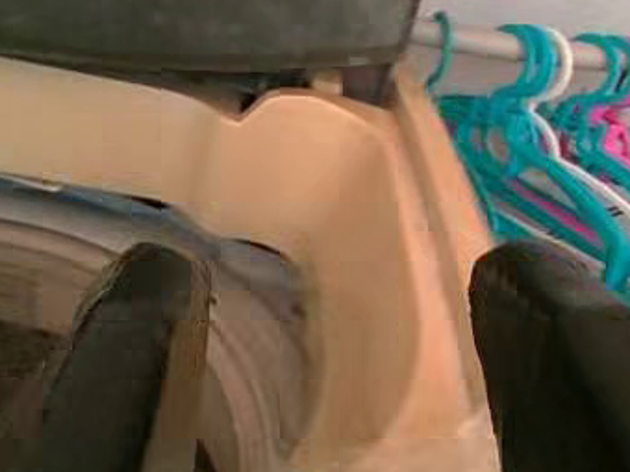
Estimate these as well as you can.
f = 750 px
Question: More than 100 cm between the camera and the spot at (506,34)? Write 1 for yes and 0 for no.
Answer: 0

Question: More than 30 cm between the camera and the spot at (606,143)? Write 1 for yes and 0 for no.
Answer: 1

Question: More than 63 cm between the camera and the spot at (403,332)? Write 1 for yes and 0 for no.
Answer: 0

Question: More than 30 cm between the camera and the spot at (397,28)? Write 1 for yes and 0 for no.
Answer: 1

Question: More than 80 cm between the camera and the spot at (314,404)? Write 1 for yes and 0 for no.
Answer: 0

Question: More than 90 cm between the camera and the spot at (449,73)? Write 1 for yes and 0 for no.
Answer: 0

